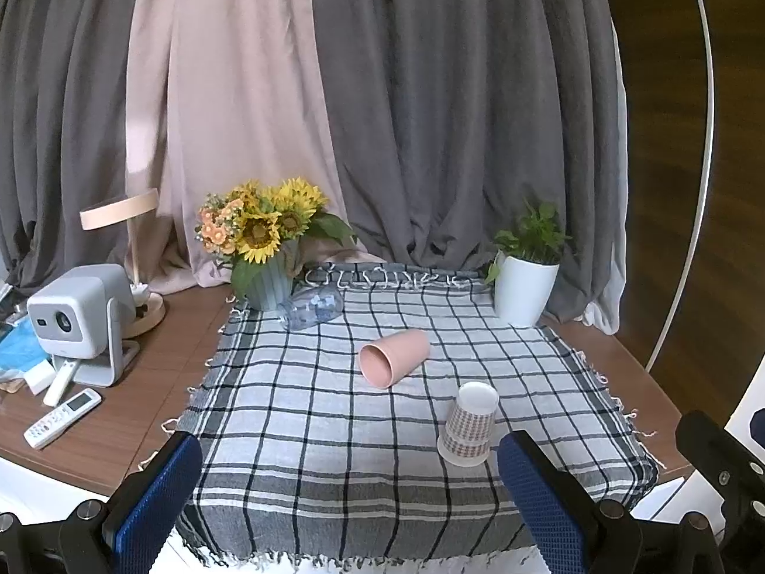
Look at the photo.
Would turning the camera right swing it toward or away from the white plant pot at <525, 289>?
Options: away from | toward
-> toward
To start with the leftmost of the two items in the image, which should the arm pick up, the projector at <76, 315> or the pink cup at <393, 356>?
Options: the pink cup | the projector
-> the projector
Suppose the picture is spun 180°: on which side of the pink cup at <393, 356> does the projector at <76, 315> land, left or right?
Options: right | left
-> right
